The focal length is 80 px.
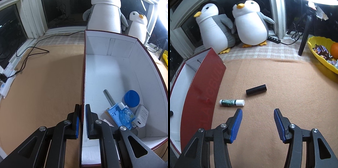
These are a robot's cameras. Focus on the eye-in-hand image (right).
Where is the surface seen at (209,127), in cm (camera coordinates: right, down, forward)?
(-12.8, 11.9, 17.8)

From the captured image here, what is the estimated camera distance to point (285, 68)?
8.85 inches

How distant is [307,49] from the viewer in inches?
9.90

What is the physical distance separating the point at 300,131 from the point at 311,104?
0.137 m

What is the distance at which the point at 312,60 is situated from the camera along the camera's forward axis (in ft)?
0.715

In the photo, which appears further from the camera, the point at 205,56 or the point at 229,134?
the point at 205,56

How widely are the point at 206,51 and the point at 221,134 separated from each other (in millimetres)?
245

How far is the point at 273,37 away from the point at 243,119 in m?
0.362

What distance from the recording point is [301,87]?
18.5 cm

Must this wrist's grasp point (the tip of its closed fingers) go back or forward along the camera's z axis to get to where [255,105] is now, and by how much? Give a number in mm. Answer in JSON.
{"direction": "forward", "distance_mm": 65}

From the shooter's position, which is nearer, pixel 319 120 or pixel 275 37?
pixel 319 120

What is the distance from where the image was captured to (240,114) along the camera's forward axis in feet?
0.346

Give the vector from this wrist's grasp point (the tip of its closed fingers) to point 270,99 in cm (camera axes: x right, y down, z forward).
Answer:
(3.3, -0.8, 6.3)

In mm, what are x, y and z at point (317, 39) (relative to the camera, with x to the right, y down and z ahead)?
(259, -196, 216)

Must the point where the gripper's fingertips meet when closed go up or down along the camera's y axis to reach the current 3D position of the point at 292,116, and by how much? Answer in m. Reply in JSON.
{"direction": "down", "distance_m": 0.027}

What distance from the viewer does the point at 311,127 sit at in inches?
5.11

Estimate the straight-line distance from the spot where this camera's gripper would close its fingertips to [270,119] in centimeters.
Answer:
6.1

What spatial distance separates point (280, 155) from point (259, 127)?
3.47 inches

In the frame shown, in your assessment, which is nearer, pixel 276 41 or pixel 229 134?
pixel 229 134

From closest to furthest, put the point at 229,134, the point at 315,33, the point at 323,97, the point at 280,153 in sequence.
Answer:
the point at 229,134 < the point at 280,153 < the point at 323,97 < the point at 315,33

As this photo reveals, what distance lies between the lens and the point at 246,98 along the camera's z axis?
20.5 centimetres

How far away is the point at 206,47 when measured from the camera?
324 millimetres

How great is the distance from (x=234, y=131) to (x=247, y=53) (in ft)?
0.944

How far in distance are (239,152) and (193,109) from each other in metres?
0.147

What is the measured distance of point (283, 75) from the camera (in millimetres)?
215

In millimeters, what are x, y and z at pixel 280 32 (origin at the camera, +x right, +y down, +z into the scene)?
(115, -232, 287)

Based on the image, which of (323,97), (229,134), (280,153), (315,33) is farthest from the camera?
(315,33)
